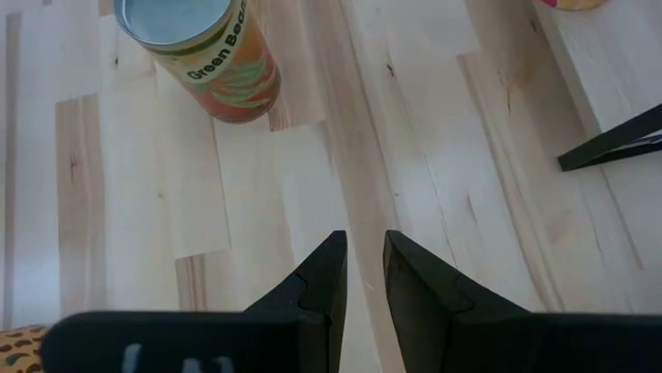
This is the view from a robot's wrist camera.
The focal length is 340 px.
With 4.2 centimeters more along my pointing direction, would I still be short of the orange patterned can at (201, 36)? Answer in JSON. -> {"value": true}
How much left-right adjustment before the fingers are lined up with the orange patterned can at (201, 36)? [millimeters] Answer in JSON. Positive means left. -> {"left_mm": 79}
